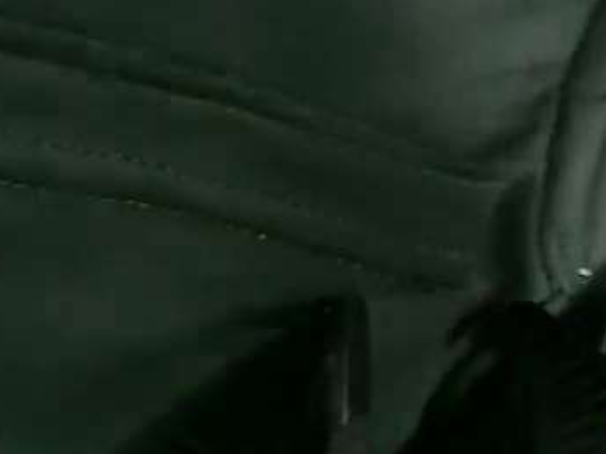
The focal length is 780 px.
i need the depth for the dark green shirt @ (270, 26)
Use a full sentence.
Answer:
The camera sees the dark green shirt @ (270, 26) at a depth of 13 cm.
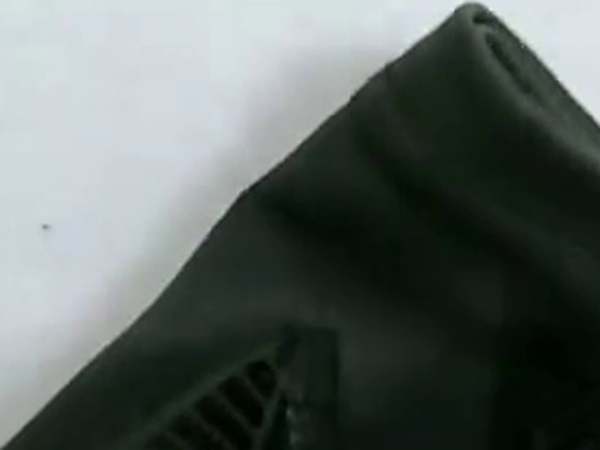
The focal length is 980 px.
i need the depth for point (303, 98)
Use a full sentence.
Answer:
The camera sees point (303, 98) at a depth of 15 cm.
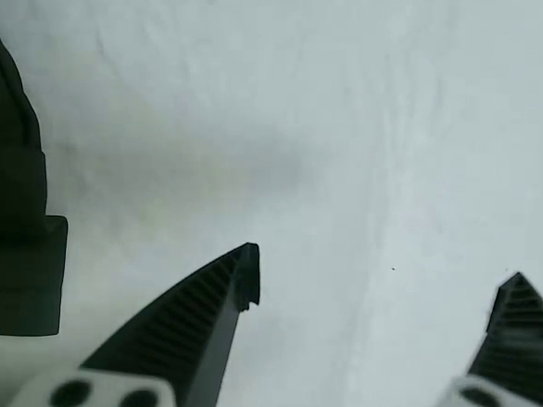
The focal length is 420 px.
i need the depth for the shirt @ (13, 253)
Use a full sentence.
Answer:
The camera sees the shirt @ (13, 253) at a depth of 15 cm.
